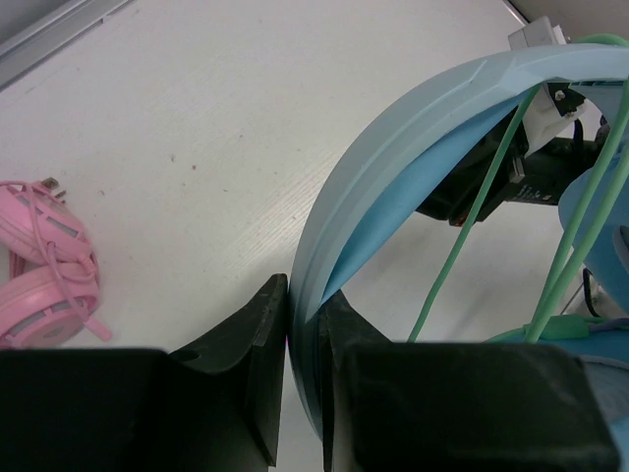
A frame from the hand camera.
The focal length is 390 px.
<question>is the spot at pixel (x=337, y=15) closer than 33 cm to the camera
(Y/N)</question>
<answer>N.</answer>
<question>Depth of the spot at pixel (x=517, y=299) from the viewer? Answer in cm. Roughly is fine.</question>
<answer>53 cm, roughly.</answer>
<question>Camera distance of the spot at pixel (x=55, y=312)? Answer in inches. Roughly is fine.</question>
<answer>Roughly 13 in.</answer>
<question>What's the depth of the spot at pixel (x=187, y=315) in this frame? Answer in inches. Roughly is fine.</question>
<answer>17 in.</answer>
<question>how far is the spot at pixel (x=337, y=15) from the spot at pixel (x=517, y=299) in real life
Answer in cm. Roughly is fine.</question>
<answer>The distance is about 47 cm.</answer>
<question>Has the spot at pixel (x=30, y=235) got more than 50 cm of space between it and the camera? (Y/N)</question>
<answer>N.</answer>
